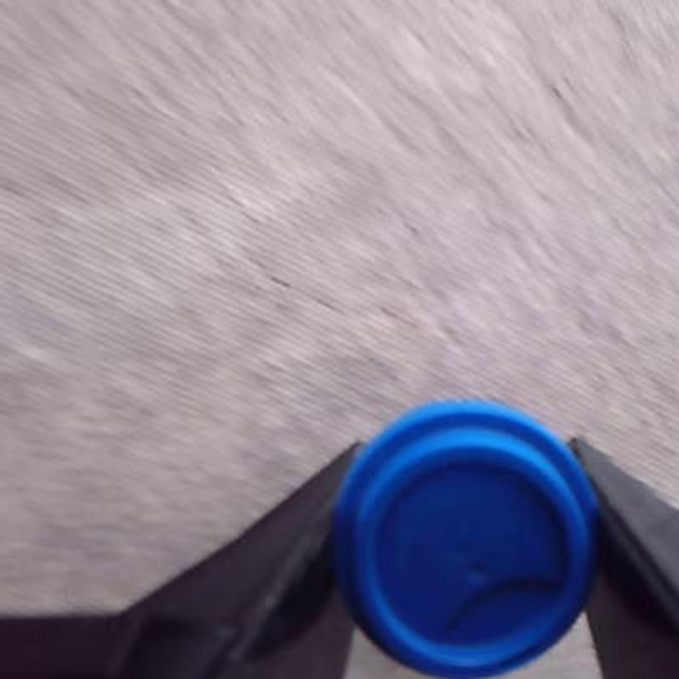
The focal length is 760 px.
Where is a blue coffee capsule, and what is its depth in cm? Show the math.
Pixel: (466, 537)
Edges: (335, 534), (592, 547)
Size in the image = √((592 - 335)² + (547 - 534)²) = 257 px
Physical size ≈ 3.3 cm
Depth = focal length · physical size / size in the image = 760 · 3.3 / 257 = 9.8 cm
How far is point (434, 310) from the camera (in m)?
0.168
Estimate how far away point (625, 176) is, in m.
0.172
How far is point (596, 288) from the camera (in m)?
0.174
